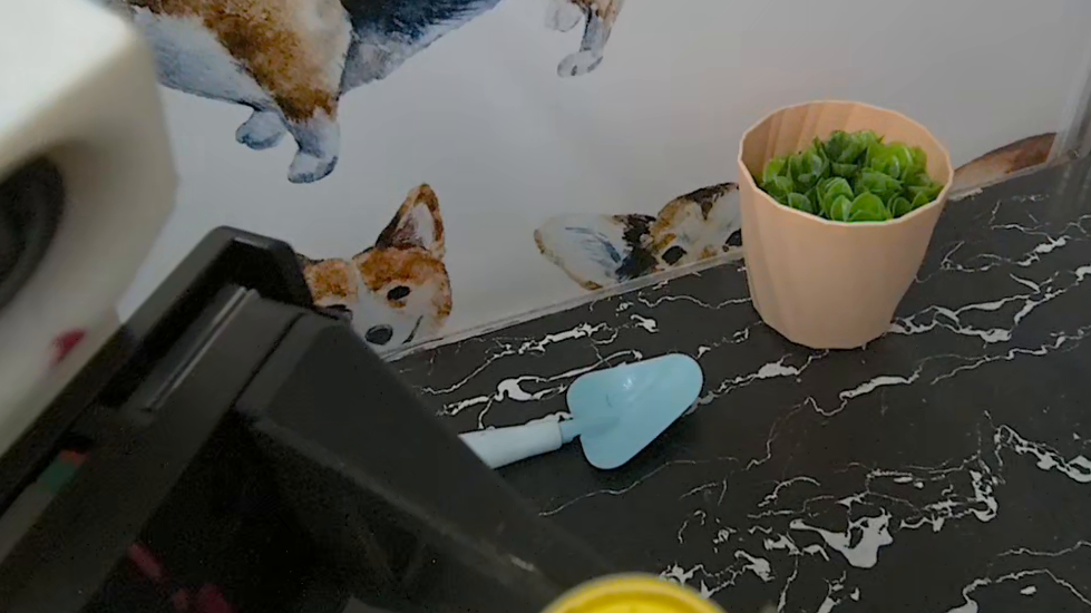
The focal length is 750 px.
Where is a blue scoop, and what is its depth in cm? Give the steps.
Location: (630, 400)
Opposite edges: (570, 383), (613, 468)
Size in the image = √((613 − 570)² + (468 − 383)²) = 95 px
Actual size ≈ 6.1 cm
Depth = focal length × actual size / size in the image = 750 × 6.1 / 95 = 48.2 cm
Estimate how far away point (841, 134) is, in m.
0.492
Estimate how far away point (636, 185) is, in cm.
59.1
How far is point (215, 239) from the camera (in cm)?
13.1
